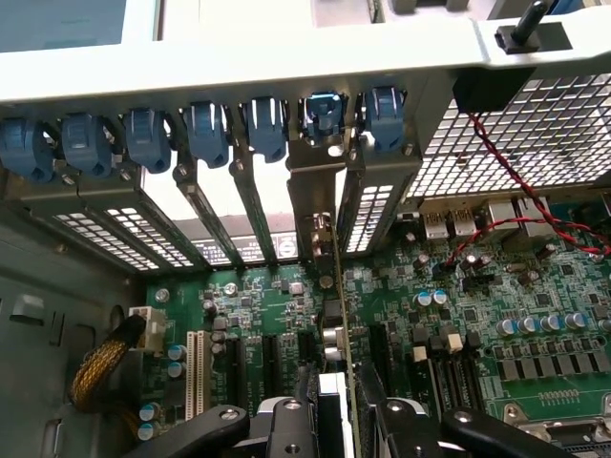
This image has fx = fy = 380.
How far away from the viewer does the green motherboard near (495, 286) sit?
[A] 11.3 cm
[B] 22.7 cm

[B] 22.7 cm

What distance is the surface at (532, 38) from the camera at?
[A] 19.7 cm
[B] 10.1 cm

[B] 10.1 cm

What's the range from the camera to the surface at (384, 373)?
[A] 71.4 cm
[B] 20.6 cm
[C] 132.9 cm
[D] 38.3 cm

[B] 20.6 cm

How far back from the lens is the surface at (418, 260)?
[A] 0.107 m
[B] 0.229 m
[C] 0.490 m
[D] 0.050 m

[B] 0.229 m

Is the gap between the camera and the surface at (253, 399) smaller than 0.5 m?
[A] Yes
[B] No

[A] Yes

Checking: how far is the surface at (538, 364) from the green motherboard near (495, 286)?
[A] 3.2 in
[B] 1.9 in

[B] 1.9 in

